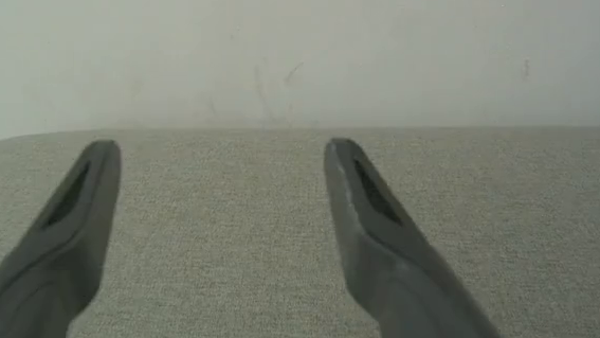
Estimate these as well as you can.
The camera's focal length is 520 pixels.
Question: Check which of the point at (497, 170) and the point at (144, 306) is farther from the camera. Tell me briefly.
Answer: The point at (497, 170).

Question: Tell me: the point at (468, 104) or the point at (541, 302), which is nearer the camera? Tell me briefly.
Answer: The point at (541, 302) is the nearer one.

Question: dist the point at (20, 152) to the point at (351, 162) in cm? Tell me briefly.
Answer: They're about 44.5 cm apart.

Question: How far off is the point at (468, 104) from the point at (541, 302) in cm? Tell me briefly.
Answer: It comes to 33.6 cm.

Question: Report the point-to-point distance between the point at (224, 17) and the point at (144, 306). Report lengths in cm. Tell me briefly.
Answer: They're about 32.8 cm apart.

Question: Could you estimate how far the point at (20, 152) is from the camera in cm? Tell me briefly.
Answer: Its depth is about 45.7 cm.

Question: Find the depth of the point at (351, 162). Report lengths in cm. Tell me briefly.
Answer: 10.0 cm from the camera.

